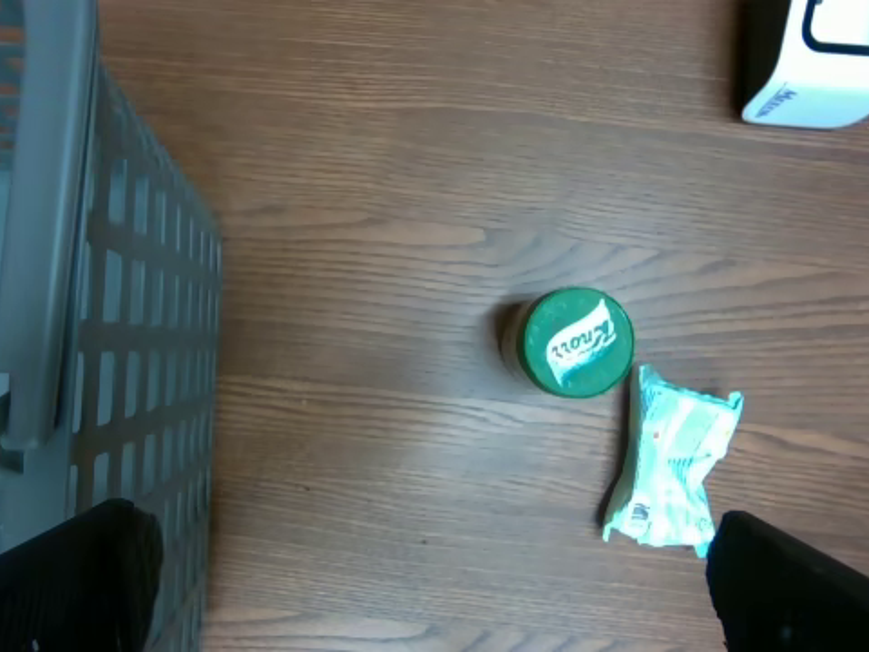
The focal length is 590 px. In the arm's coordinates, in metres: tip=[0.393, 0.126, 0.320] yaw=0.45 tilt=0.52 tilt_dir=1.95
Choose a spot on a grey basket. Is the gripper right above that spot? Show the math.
Grey basket: pixel (33, 241)
Spot straight below the gripper: (405, 403)
Offset right in the image ≈ -0.097 m
Offset up in the image ≈ 0.058 m
Image right, in the arm's axes = (cos(yaw), sin(yaw)) = (cos(0.45), sin(0.45)) = (0.900, 0.435)
Image up, in the arm's axes = (-sin(yaw), cos(yaw)) = (-0.435, 0.900)
Move = offset right × image right + offset up × image up = -0.097 × (0.900, 0.435) + 0.058 × (-0.435, 0.900) = (-0.113, 0.010) m
New position = tip + move = (0.393, 0.126) + (-0.113, 0.010) = (0.280, 0.136) m
Length of the move = √((-0.113)² + 0.010²) = 0.113 m
Lined up (within 0.02 m)? 0.113 ≥ 0.02, so no
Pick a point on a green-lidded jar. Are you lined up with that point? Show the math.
Green-lidded jar: pixel (567, 341)
Spot straight below the gripper: (405, 403)
Offset right in the image ≈ 0.091 m
Offset up in the image ≈ 0.043 m
Image right, in the arm's axes = (cos(yaw), sin(yaw)) = (cos(0.45), sin(0.45)) = (0.900, 0.435)
Image up, in the arm's axes = (-sin(yaw), cos(yaw)) = (-0.435, 0.900)
Move = offset right × image right + offset up × image up = 0.091 × (0.900, 0.435) + 0.043 × (-0.435, 0.900) = (0.063, 0.078) m
New position = tip + move = (0.393, 0.126) + (0.063, 0.078) = (0.456, 0.204) m
Length of the move = √(0.063² + 0.078²) = 0.100 m
Lined up (within 0.02 m)? 0.100 ≥ 0.02, so no
